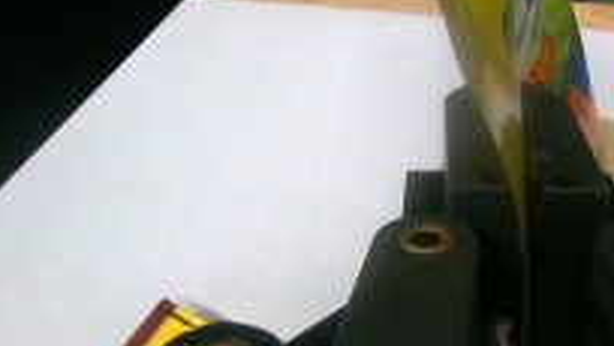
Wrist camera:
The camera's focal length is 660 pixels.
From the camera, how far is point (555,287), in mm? Approximately 79 millimeters
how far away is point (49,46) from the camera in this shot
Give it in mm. Approximately 1089 millimeters
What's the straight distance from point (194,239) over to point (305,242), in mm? Approximately 67 millimeters
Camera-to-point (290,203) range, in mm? Approximately 364 millimeters
